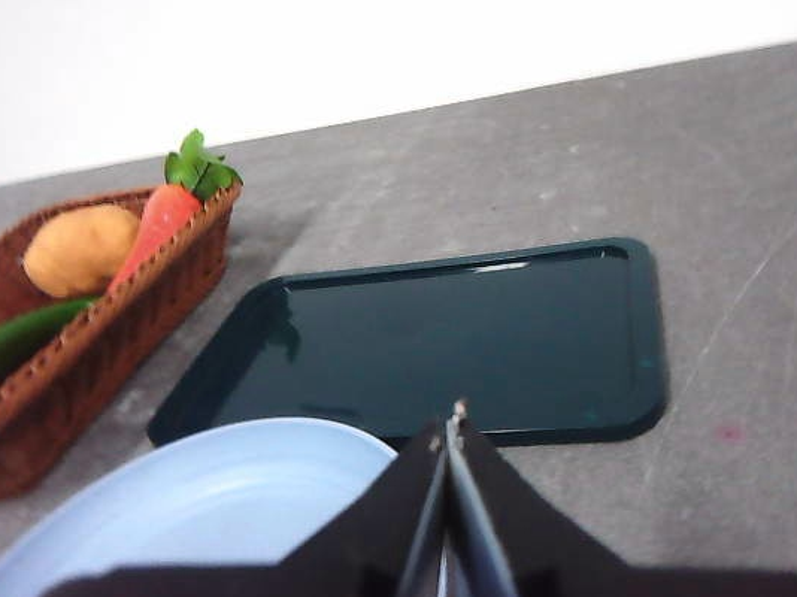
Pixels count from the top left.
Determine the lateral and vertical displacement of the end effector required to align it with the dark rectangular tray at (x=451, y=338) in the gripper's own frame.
It's 0.1 inches right and 3.1 inches down in the gripper's frame.
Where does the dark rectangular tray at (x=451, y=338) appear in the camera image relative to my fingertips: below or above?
In the camera image, the dark rectangular tray at (x=451, y=338) is above the fingertips.
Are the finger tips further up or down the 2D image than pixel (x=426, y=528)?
The finger tips are further up in the 2D image.
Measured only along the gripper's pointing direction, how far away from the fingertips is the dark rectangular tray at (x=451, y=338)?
About 9.2 inches along the axis.
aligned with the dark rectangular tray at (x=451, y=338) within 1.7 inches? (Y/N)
N
